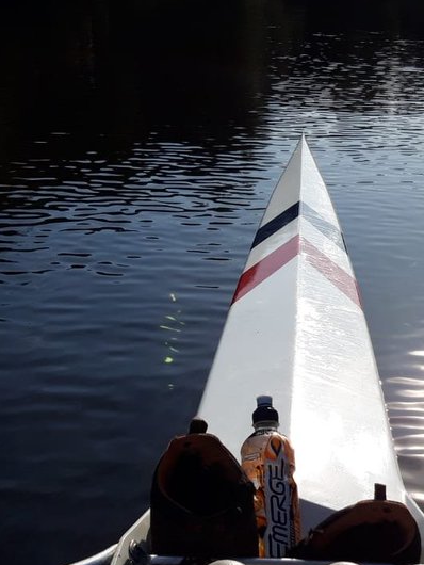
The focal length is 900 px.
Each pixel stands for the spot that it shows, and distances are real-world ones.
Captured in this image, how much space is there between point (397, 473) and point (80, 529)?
221 centimetres

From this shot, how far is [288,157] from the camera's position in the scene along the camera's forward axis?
17.5 meters

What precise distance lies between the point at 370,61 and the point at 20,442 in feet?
91.0

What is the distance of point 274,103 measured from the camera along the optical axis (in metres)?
23.4

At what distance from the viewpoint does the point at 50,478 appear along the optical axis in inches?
266

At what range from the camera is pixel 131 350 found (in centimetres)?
903

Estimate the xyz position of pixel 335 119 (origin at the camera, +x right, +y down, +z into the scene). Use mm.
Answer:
(2931, -3817, 21604)

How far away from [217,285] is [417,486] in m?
4.63

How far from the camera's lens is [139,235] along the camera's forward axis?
41.7 feet

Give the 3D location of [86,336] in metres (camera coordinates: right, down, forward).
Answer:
(-1.27, 0.56, 9.35)

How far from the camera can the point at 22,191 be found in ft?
48.4

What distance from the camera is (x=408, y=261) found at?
11636 millimetres

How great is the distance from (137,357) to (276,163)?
28.9 ft

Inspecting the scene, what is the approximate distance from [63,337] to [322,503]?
4.89 m

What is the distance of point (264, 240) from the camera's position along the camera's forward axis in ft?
33.5

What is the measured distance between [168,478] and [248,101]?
20.3 metres

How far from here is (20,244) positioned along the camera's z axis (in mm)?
12235

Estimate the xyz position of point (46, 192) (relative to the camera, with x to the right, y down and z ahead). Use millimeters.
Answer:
(-2584, -1387, 14797)
